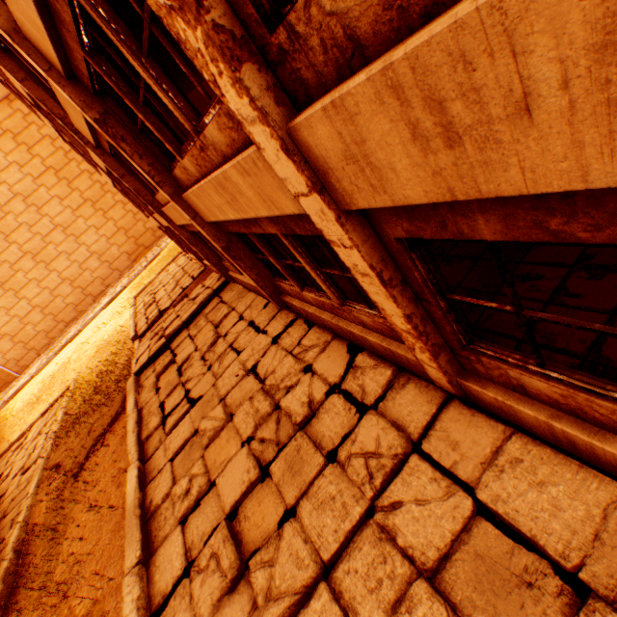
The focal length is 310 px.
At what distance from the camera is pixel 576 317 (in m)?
3.14

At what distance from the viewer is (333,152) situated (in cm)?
184

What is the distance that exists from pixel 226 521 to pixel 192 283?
44.4 ft

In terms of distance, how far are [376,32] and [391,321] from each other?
243cm

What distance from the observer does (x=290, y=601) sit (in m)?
3.29

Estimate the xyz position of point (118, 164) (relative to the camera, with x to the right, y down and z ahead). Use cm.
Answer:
(-594, -450, 962)

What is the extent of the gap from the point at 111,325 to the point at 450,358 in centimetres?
2460

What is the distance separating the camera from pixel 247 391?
6.52m

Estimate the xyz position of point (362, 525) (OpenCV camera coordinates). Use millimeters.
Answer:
(602, 2446, 3471)

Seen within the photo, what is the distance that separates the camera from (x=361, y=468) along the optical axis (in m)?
3.81

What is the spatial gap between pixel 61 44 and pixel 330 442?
659cm

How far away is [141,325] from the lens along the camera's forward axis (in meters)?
16.6

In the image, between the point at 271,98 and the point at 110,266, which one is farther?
the point at 110,266

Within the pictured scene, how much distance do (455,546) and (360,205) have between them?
3161mm

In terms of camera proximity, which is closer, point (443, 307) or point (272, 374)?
point (443, 307)

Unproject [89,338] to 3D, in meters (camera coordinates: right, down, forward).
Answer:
(-16.28, 2.25, 22.91)

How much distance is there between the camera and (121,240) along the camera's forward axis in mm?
35406

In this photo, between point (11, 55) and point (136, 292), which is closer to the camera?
point (11, 55)

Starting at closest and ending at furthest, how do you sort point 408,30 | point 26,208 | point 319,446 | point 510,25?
point 510,25
point 408,30
point 319,446
point 26,208

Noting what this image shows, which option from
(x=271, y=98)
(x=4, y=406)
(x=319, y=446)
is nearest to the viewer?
(x=271, y=98)

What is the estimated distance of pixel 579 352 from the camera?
2.91 m

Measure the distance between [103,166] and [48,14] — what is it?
10353mm

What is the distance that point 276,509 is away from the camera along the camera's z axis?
4.24 metres
